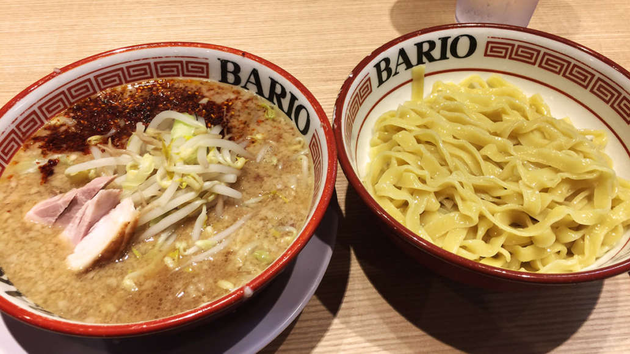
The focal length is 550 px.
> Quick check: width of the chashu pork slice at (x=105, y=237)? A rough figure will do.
2 centimeters.
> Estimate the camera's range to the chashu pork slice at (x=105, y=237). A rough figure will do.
32 centimeters.
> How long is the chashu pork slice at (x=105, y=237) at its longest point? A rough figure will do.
5 centimeters.
